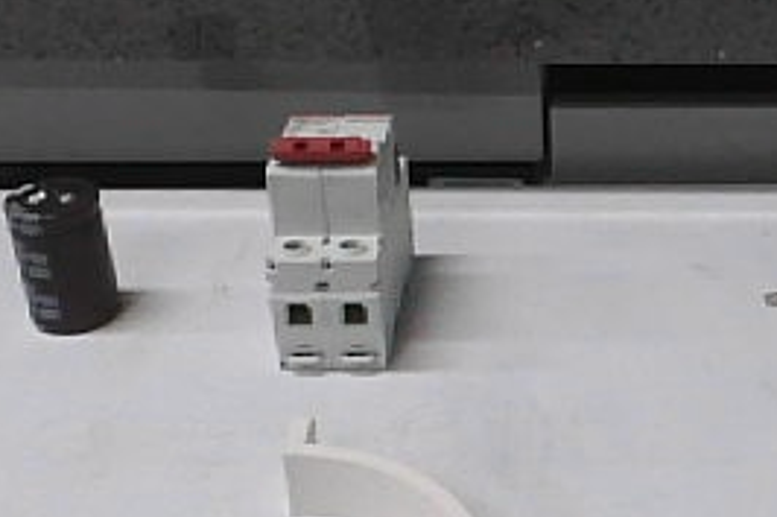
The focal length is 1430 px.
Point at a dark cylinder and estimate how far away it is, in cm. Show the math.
Location: (54, 217)
Edge pixels: (46, 179), (77, 331)
Size in pixels = √((77 − 46)² + (331 − 179)²) = 155 px
True size ≈ 5.2 cm
Depth = focal length × true size ÷ size in pixels = 1430 × 5.2 ÷ 155 = 48.0 cm
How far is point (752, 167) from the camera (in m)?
0.587
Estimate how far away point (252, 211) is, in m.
0.573
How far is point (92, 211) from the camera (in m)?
0.478
